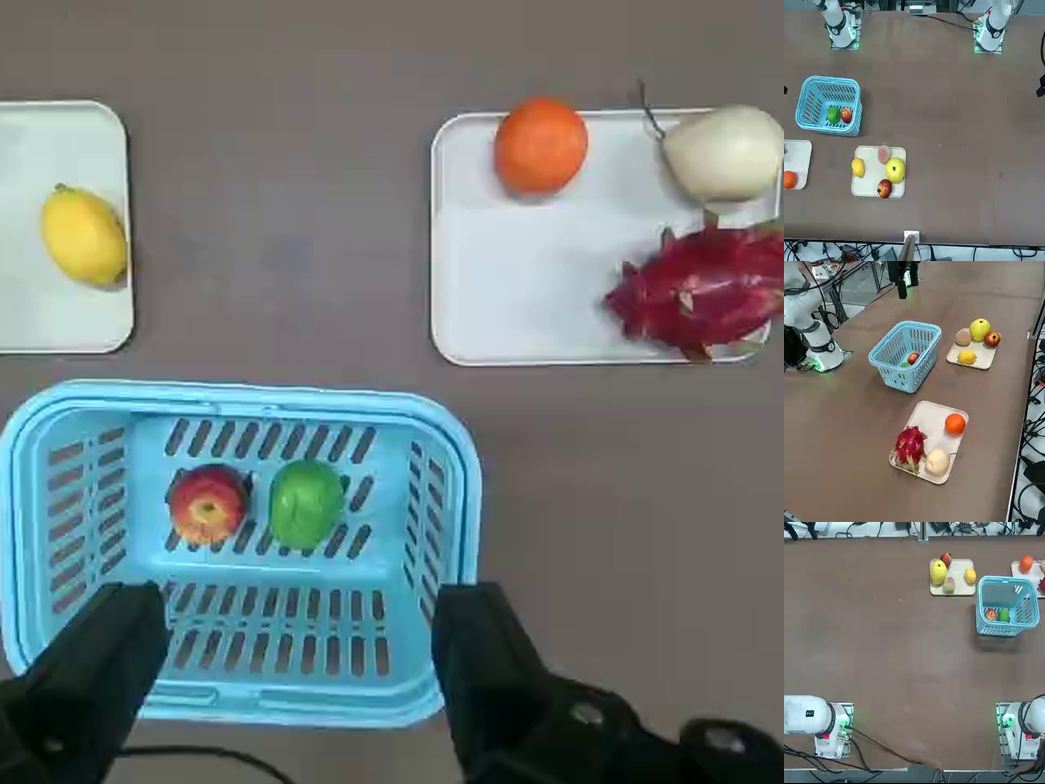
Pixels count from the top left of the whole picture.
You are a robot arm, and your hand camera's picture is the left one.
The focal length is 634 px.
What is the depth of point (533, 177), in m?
0.506
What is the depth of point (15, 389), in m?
0.588
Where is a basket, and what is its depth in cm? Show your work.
Location: (446, 492)
Endpoints: (228, 721), (243, 386)
Apparent span = sqrt((243 - 228)**2 + (721 - 386)**2) = 335 px
Physical span ~ 23.5 cm
Distance from the camera = focal length * physical span / apparent span = 634 * 23.5 / 335 = 44.5 cm
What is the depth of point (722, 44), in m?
0.546
